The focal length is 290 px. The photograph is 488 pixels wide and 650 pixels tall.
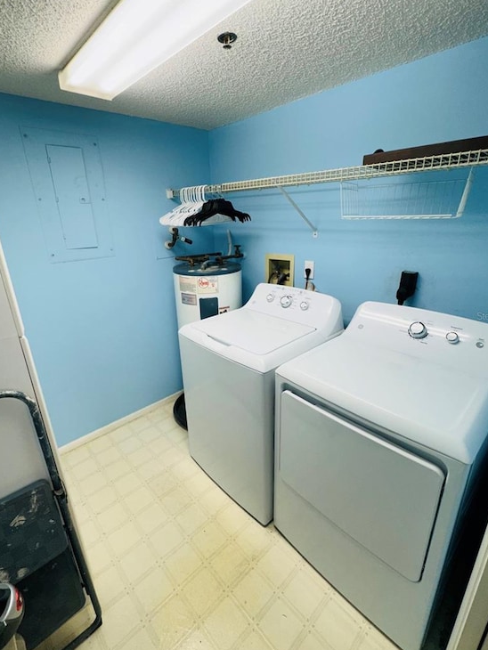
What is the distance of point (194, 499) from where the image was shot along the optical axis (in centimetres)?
184

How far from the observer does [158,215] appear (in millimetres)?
2239

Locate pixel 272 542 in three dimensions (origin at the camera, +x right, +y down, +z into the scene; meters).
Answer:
(0.15, 1.17, 1.61)

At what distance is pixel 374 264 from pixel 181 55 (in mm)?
1392

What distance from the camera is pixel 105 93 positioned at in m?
1.45

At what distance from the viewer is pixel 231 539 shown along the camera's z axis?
1623mm

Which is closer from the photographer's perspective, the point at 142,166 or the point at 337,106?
the point at 337,106

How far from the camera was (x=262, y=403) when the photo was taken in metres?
1.37

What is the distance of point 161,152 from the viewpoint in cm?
214

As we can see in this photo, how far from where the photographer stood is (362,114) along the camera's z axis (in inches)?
60.7

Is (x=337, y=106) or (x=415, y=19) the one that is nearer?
(x=415, y=19)

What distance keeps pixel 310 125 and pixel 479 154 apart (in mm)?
1038

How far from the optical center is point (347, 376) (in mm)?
1182

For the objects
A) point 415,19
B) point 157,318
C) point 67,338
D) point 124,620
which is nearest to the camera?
point 415,19

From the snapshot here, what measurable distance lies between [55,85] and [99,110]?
40cm

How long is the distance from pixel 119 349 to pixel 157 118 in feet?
5.68

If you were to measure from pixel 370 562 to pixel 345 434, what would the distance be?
55cm

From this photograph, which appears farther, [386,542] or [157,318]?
[157,318]

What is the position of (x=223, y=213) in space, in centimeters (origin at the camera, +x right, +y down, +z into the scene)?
(-14, -75, 190)

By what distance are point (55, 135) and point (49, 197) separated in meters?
0.36

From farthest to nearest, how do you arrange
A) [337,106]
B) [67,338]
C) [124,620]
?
1. [67,338]
2. [337,106]
3. [124,620]

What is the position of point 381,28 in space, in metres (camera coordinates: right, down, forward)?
(0.52, -1.13, 1.08)

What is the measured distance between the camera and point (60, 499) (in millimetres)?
1064
